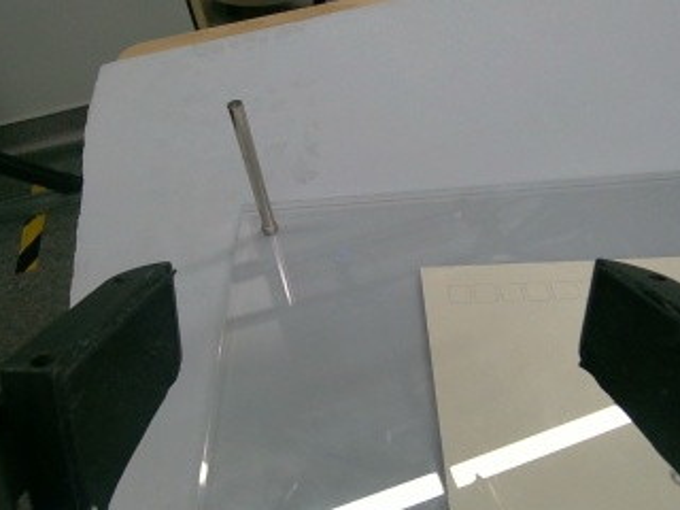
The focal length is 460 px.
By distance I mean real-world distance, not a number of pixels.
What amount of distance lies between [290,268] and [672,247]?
0.544 feet

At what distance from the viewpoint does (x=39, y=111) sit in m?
1.254

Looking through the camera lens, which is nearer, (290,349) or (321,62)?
(290,349)

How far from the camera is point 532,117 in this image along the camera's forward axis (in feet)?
0.863

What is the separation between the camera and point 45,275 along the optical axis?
3.456 ft

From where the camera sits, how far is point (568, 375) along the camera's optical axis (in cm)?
16.8

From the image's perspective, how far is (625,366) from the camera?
0.083 m

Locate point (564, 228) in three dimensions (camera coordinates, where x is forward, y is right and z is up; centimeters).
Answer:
(21.0, 10.2, 1.2)

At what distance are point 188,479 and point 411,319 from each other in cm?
10.0

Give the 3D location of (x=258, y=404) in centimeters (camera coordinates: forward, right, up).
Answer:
(17.0, -3.0, -5.6)

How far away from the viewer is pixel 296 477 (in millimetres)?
153

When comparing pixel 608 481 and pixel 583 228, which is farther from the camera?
pixel 583 228

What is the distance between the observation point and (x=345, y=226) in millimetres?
222

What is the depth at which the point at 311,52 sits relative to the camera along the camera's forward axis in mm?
332

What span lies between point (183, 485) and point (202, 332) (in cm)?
5.9

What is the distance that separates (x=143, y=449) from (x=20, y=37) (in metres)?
1.344

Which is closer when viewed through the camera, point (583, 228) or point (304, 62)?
point (583, 228)
